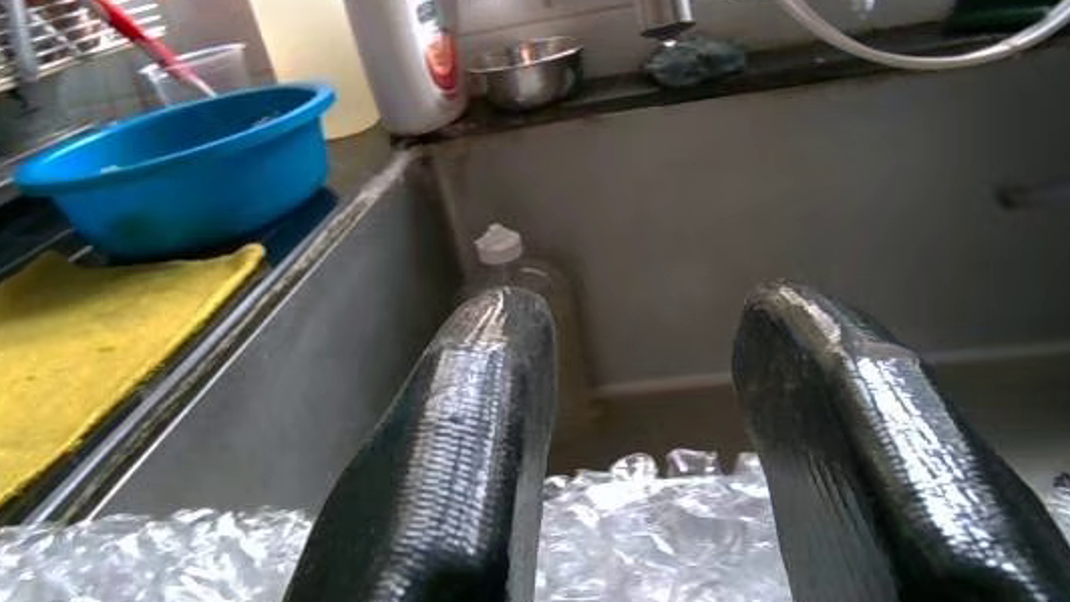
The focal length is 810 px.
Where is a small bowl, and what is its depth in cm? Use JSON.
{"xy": [527, 75], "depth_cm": 53.7}
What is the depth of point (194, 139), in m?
0.507
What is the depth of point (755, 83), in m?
0.514
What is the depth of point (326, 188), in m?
0.477
